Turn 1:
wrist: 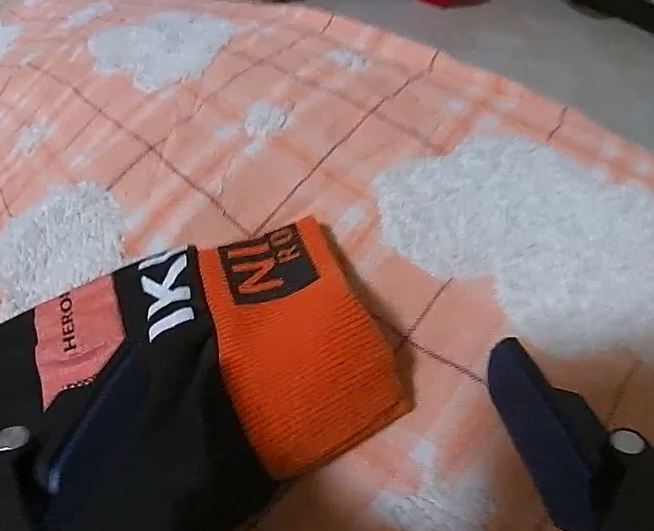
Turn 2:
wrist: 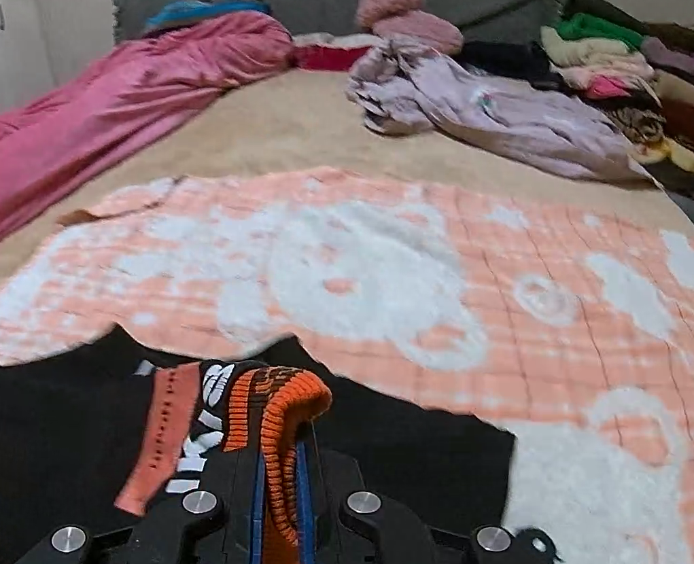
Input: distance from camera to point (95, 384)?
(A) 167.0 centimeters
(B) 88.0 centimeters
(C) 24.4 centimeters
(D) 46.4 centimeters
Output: (C) 24.4 centimeters
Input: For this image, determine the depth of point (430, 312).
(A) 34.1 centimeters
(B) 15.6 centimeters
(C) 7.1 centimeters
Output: (A) 34.1 centimeters
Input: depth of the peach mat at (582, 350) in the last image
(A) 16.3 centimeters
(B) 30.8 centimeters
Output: (B) 30.8 centimeters
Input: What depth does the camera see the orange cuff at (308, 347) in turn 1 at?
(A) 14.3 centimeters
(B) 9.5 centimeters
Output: (A) 14.3 centimeters
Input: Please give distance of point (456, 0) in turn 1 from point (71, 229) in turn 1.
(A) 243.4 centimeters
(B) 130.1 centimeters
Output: (B) 130.1 centimeters
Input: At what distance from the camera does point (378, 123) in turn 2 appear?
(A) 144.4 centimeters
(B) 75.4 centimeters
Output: (B) 75.4 centimeters
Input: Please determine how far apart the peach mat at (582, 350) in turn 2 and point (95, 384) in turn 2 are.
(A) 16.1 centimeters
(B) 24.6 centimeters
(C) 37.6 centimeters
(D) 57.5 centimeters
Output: (C) 37.6 centimeters
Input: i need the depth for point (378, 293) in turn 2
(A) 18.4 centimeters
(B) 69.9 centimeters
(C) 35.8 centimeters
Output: (C) 35.8 centimeters
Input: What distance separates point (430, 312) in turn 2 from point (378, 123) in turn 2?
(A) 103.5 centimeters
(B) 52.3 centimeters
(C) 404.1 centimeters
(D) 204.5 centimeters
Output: (B) 52.3 centimeters
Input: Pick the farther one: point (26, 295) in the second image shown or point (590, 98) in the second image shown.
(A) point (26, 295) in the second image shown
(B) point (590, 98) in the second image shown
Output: (B) point (590, 98) in the second image shown
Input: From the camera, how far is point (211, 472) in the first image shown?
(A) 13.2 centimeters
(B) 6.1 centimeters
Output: (A) 13.2 centimeters
